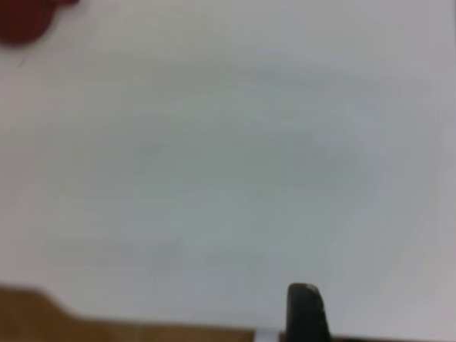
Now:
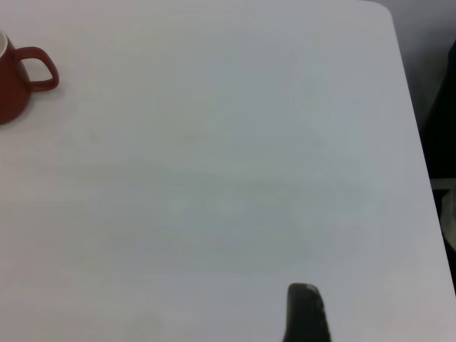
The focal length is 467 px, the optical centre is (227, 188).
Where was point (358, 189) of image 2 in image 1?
[389, 115]
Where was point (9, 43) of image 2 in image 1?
out of view
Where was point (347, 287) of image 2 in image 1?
[368, 217]
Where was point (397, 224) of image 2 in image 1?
[426, 154]
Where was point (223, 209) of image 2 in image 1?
[247, 137]
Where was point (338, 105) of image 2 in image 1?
[375, 20]
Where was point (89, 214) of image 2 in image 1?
[114, 139]
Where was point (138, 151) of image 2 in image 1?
[161, 73]
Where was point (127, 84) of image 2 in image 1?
out of view
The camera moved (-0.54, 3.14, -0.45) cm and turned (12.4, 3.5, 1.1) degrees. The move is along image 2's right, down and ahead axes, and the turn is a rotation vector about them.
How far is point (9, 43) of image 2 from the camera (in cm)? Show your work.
Match in image 1: out of view, so can't triangulate
Depth ≈ 50.6 cm
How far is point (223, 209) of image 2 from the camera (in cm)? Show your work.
Match in image 1: (247, 137)
Lens distortion: small
Corrected for the turn = (247, 137) rotated by (-12.4, -3.5, -1.1) degrees = (218, 238)
Disparity in y = 238 - 209 = 29 px
Pixels from centre = 238 - 188 = 50 px
Depth = (focal length × move down - pixels from centre × move ahead) / disparity = (467 × 3.14 - 50 × (-0.45)) / 29 = (1466.38 - (-22.5)) / 29 = 1488.88 / 29 = 51.3 cm
